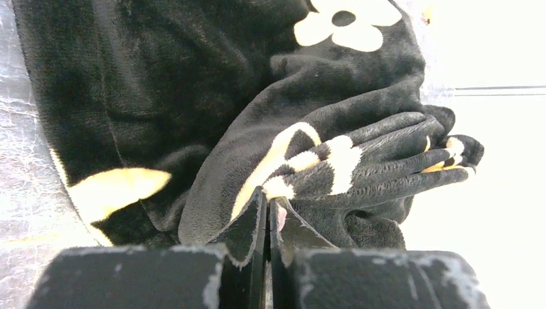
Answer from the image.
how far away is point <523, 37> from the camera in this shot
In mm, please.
Approx. 625 mm.

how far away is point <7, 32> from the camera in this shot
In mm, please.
Approx. 175 mm.

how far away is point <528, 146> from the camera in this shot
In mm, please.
Approx. 729 mm.

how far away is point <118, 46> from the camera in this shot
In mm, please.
Approx. 204 mm.

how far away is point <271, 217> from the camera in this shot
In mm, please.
Approx. 102 mm.

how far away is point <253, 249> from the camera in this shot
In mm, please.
Approx. 74 mm.

